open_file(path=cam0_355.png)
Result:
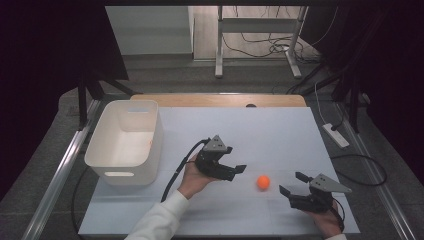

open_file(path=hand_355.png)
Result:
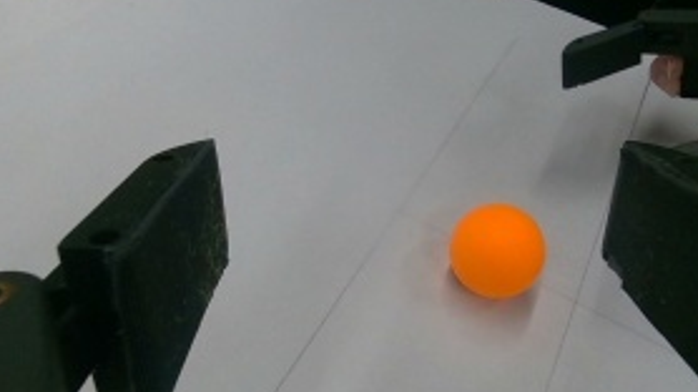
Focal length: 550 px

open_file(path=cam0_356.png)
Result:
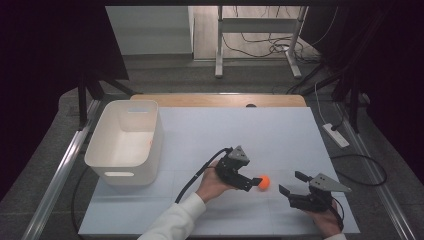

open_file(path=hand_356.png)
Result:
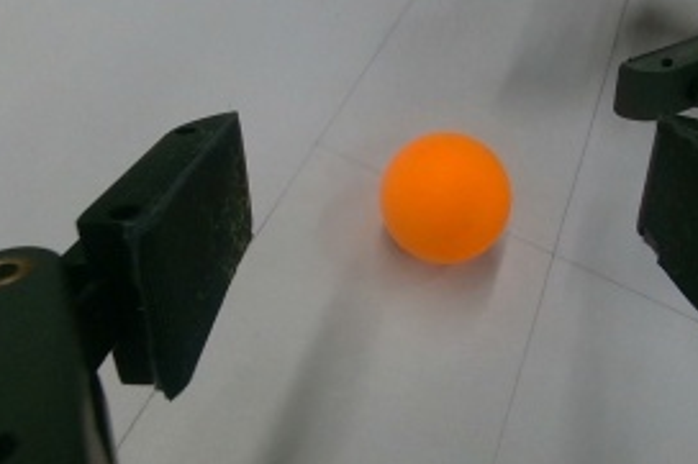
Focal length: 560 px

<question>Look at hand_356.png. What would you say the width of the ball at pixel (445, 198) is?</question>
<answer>38 mm.</answer>
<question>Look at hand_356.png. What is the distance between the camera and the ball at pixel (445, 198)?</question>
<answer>155 mm.</answer>
